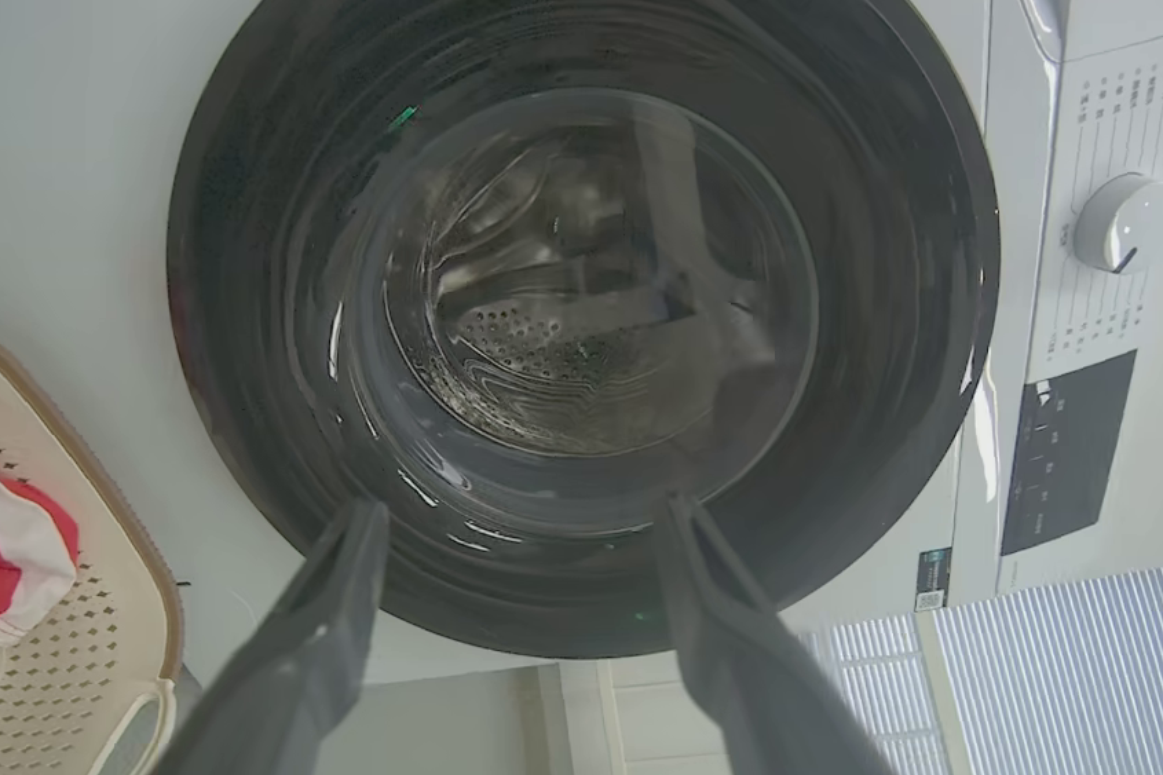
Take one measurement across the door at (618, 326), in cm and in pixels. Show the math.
Actual size ≈ 49.2 cm
Edges: (175, 326), (993, 326)
Size in pixels = 993 − 175 = 818 px
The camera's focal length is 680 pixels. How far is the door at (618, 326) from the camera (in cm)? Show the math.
Depth = focal length × actual size ÷ size in pixels = 680 × 49.2 ÷ 818 = 40.9 cm
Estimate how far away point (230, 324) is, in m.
0.424
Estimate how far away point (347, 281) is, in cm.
43.9
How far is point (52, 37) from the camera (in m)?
0.368
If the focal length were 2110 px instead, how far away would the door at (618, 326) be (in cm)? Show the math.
Depth = focal length × actual size ÷ size in pixels = 2110 × 49.2 ÷ 818 = 126.9 cm
